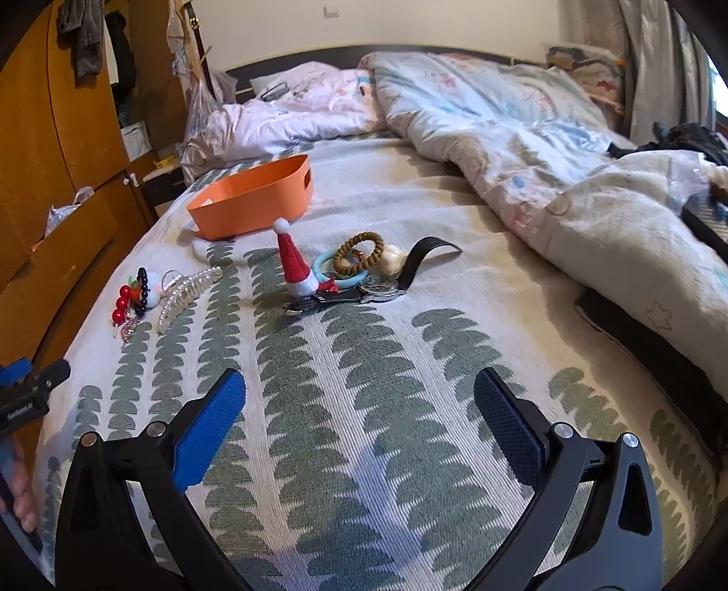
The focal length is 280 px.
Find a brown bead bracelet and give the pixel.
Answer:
(359,254)

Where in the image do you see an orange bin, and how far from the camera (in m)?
(255, 200), 0.347 m

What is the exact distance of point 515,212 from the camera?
0.291 metres

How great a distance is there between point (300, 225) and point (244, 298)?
0.138m

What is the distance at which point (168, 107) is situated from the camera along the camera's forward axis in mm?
1113

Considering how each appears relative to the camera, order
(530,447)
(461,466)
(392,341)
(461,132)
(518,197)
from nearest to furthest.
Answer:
(530,447) → (461,466) → (392,341) → (518,197) → (461,132)

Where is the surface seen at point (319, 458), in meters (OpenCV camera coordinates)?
(-0.024, 0.098, 0.143)

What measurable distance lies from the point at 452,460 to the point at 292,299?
194mm

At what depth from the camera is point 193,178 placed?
82.1 centimetres

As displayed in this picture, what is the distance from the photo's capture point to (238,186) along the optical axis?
0.465 meters

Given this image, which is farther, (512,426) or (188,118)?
(188,118)

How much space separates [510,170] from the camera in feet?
1.081

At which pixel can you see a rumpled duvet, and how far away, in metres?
(523, 150), 0.335 metres

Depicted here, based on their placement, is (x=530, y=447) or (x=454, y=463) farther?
(x=454, y=463)

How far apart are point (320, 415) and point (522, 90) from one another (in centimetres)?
131.7

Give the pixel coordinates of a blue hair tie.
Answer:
(328,272)

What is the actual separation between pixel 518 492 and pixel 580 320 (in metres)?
0.182

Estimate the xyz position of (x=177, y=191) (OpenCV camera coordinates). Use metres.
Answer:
(-0.984, -0.540, 1.220)

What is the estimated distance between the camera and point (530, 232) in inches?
10.42

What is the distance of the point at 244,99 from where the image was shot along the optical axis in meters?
1.163

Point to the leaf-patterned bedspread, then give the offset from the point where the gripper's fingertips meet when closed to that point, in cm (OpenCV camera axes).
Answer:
(364, 387), offset (0.2, 2.5, 4.7)

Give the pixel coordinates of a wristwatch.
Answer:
[382, 286]

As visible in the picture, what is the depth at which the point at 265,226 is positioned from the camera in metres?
0.384
